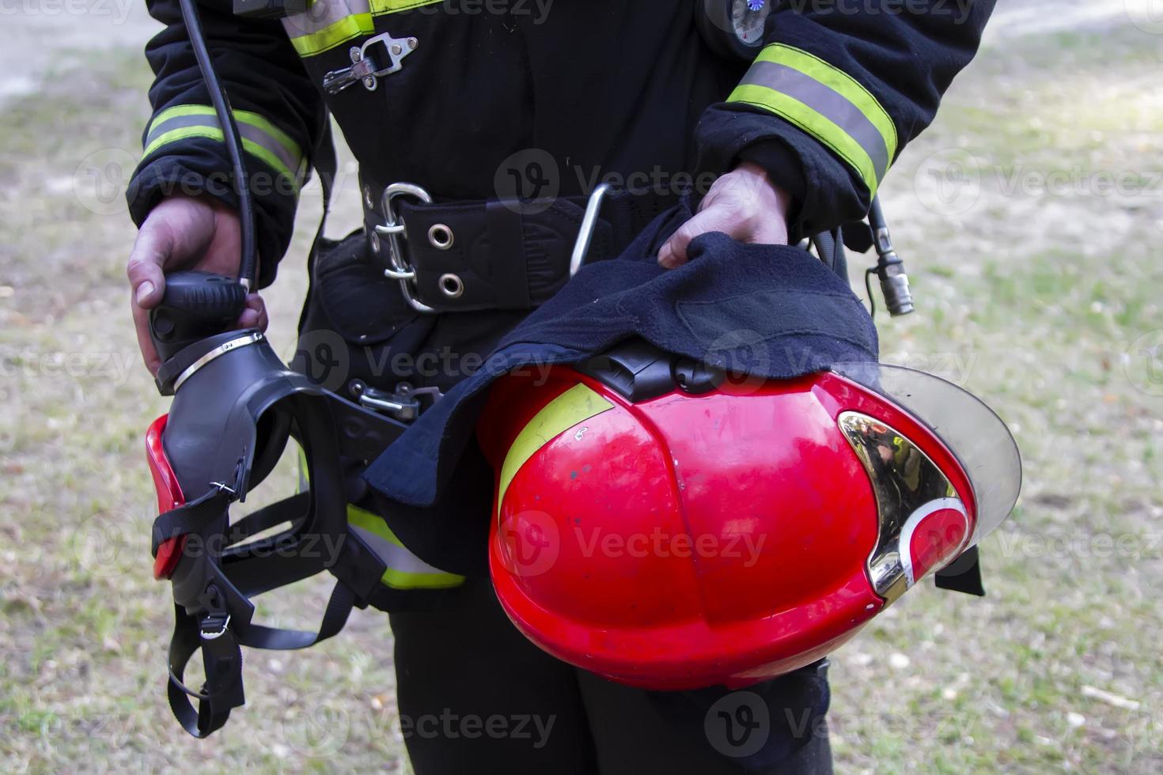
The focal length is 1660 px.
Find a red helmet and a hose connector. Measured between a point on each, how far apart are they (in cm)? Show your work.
Red helmet: at (729, 510), depth ≈ 97.8 cm
Hose connector: at (890, 266), depth ≈ 125.1 cm
Gap in the image plane ≈ 21.9 cm
Depth gap = 125.1 - 97.8 = 27.3 cm
Distance = √(gap in the image plane² + depth gap²) = √(21.9² + 27.3²) = 35.0 cm
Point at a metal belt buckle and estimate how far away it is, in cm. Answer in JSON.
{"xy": [395, 244], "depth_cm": 124.3}
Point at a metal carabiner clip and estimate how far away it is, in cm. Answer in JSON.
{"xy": [370, 63], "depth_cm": 116.3}
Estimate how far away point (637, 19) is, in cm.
114.1
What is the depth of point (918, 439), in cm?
102.7
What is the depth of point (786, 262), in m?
1.04
